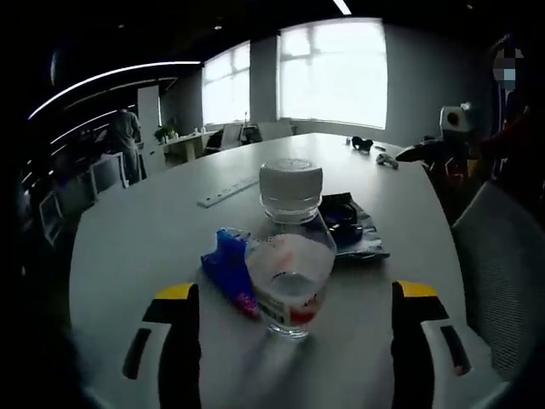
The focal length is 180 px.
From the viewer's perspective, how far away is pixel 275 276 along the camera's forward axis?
9.4 cm

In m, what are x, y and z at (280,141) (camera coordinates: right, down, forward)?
(-0.071, -0.507, 1.286)

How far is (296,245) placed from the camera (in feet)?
0.30

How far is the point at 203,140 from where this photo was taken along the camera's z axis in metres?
2.98

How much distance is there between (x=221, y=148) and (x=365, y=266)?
2.49 meters

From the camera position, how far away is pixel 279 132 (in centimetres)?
169.4

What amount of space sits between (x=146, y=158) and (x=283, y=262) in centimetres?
313.2

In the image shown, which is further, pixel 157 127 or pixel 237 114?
pixel 157 127

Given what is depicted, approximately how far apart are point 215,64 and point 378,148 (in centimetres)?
417.3

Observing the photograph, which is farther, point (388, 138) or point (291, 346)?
point (388, 138)

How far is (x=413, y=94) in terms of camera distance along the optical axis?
148.7cm

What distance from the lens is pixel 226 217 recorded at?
374mm

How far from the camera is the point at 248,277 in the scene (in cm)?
21.2

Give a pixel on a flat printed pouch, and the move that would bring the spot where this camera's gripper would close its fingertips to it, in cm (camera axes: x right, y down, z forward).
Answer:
[352, 228], offset (10.9, -1.8, 17.2)

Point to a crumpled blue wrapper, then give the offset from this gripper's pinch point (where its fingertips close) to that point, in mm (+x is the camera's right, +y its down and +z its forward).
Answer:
(227,271), offset (-81, 32, 98)

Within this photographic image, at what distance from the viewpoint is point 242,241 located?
0.25 meters

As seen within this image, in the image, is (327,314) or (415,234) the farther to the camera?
(415,234)

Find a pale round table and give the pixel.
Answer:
(128, 247)

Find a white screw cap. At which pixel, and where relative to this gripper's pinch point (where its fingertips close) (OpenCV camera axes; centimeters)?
(291, 181), offset (0.3, -6.2, -4.7)

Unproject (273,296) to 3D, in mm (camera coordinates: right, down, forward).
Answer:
(-10, 52, 100)

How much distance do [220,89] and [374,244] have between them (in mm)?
4325
